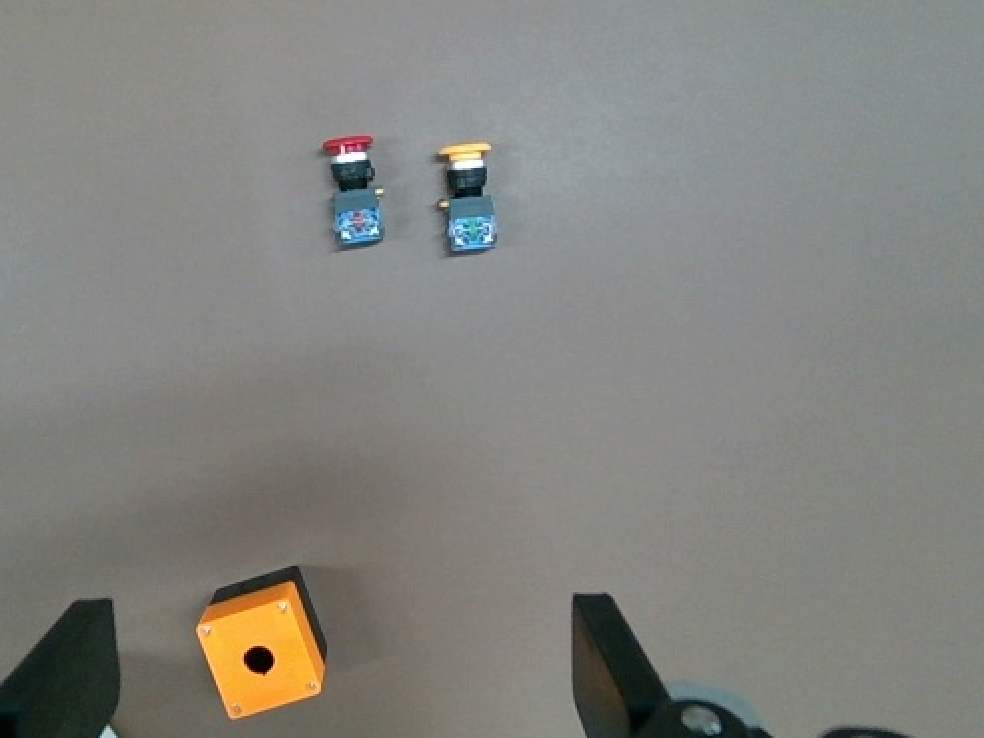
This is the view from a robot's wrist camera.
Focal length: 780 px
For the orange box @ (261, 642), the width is 8 cm.
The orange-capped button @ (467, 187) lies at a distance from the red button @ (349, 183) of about 9 cm.
